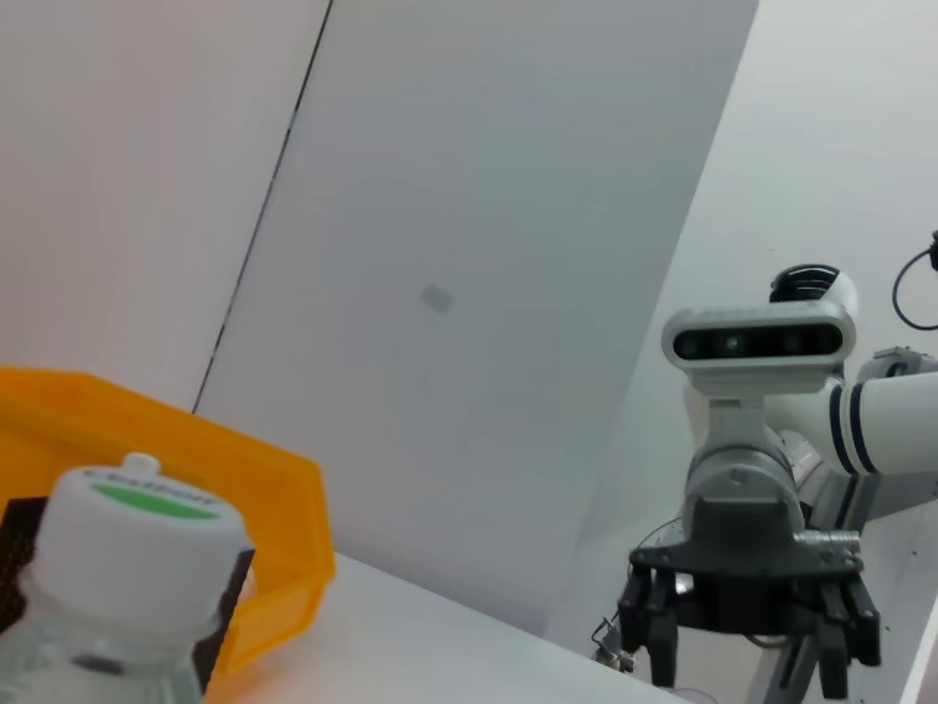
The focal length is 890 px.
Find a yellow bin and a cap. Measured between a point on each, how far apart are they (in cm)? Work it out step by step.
Yellow bin: at (63, 421), depth ≈ 46.1 cm
Cap: at (138, 549), depth ≈ 13.8 cm
Gap in the image plane ≈ 15.3 cm
Depth gap = 46.1 − 13.8 = 32.3 cm
Total distance = √(gap in the image plane² + depth gap²) = √(15.3² + 32.3²) = 35.7 cm
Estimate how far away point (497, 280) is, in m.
0.861
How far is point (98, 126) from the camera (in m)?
0.630
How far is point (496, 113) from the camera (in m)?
0.863
